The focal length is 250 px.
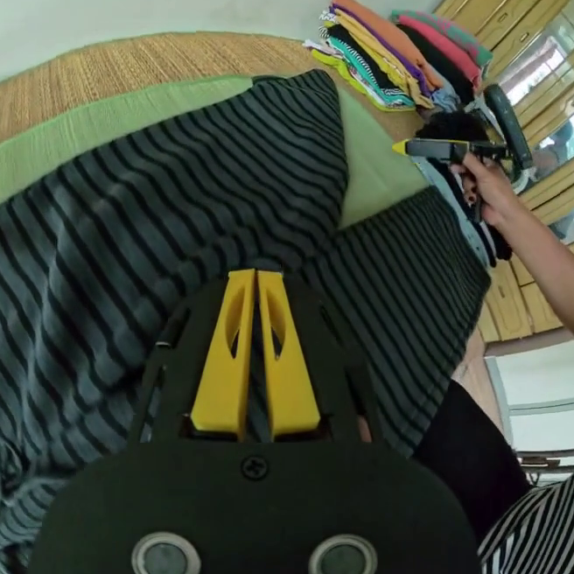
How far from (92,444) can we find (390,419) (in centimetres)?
35.4

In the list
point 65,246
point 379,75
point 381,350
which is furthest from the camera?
point 379,75

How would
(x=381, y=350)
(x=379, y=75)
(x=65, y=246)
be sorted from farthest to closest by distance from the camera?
(x=379, y=75)
(x=381, y=350)
(x=65, y=246)

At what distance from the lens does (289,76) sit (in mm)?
494

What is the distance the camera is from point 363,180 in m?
0.438

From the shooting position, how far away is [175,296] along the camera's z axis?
0.679 feet

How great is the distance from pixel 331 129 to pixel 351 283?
1.038 ft

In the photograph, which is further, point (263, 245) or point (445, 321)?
point (445, 321)

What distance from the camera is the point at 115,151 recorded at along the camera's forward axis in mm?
241

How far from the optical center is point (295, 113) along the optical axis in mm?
391

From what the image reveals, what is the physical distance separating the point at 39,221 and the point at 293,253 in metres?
0.311

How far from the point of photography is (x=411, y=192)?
0.509m

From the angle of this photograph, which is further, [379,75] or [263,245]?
[379,75]

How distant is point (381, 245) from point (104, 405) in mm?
423

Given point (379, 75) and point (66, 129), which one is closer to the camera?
point (66, 129)

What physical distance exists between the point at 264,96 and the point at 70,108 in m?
0.357

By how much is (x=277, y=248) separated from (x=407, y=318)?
0.233 m

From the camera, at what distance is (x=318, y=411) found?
0.067 metres

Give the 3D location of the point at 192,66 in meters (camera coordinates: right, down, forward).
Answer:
(-0.191, -0.481, 0.374)

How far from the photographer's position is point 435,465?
30.5 cm

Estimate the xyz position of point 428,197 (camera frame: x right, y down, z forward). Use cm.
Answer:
(33.6, -20.5, 50.6)

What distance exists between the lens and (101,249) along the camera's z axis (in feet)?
0.633

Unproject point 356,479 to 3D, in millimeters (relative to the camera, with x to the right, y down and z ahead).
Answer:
(18, 45, 46)
